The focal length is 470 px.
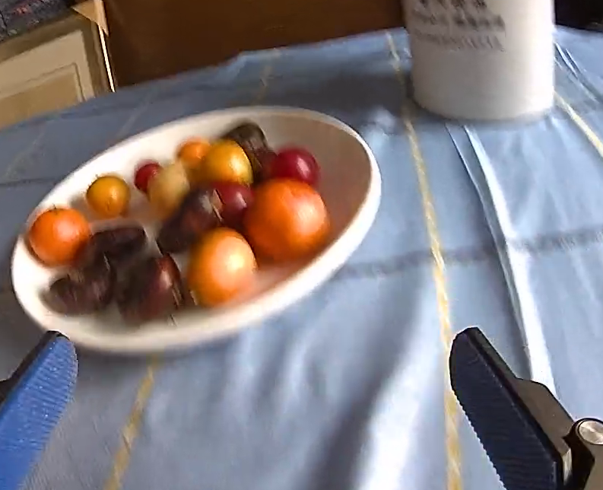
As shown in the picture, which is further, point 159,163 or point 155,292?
point 159,163

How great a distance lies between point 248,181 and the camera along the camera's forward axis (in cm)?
32.1

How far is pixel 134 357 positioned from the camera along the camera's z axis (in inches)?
9.91

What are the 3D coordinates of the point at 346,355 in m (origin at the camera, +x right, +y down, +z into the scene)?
(0.023, 0.056, 0.231)

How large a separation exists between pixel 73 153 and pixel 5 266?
196 mm

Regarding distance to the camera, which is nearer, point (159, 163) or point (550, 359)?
point (550, 359)

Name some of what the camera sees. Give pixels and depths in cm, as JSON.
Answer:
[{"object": "plate", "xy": [350, 172], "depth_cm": 31.7}]

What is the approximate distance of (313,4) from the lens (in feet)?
3.43

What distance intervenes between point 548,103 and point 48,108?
1247 mm

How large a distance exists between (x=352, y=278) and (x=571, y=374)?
0.14 m

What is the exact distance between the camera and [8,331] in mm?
282

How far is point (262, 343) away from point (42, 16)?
138.0 centimetres

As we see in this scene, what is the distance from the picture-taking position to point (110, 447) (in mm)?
207

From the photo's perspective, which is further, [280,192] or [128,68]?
[128,68]

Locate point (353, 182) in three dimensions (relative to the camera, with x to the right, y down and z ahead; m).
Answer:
(0.035, -0.041, 0.306)

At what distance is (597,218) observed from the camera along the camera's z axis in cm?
26.3

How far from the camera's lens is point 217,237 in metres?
0.25

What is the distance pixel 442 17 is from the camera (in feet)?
1.09
